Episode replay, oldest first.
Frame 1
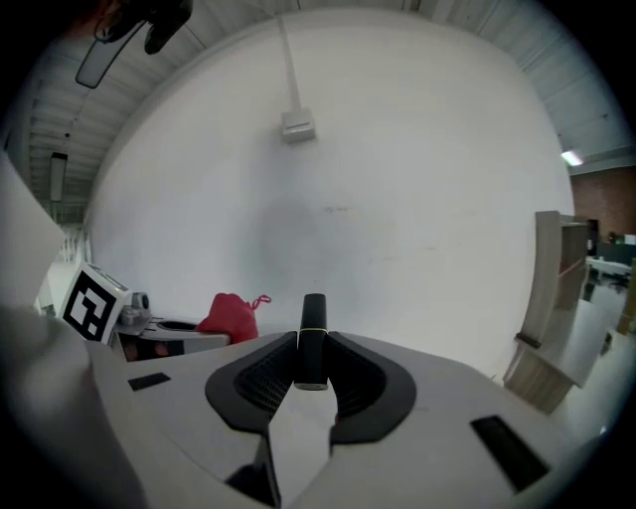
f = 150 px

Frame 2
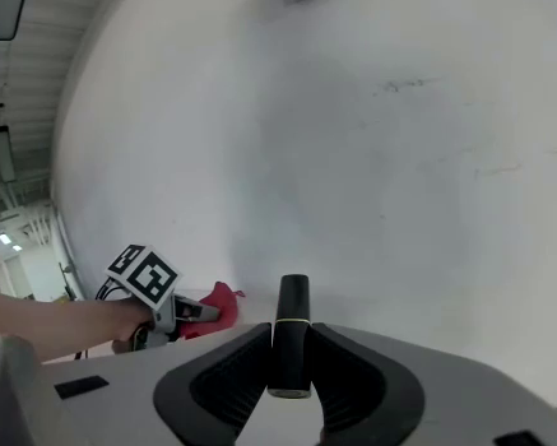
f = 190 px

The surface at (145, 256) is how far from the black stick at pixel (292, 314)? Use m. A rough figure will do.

0.22 meters.

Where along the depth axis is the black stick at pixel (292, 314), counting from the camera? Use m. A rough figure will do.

0.11 meters.

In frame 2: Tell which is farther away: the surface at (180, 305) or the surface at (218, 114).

The surface at (218, 114).

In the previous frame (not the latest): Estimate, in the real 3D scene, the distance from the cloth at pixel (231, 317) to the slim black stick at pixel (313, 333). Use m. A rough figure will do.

0.12 meters.

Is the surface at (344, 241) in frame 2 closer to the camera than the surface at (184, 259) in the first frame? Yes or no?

Yes.

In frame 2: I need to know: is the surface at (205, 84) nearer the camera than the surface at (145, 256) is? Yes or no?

No.

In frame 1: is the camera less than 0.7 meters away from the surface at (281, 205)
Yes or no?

Yes.

